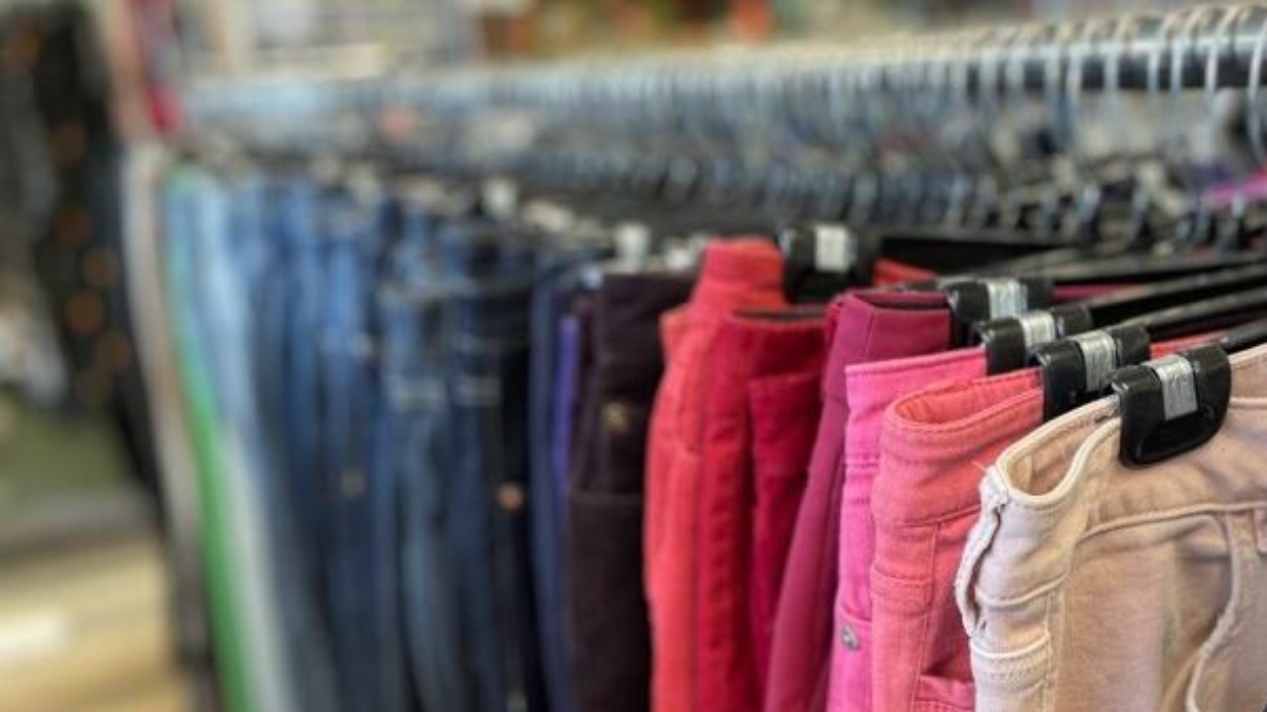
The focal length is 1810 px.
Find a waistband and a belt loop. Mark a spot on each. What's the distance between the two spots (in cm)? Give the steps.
Waistband: pixel (1173, 488), depth ≈ 55.2 cm
Belt loop: pixel (978, 549), depth ≈ 51.6 cm
Difference across the image ≈ 6.5 cm
Depth difference = 55.2 - 51.6 = 3.6 cm
Total distance = sqrt(difference across the image^2 + depth difference^2) = sqrt(6.5^2 + 3.6^2) = 7.4 cm
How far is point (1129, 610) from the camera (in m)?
0.557
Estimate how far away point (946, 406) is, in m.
0.537
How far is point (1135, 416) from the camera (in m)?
0.532
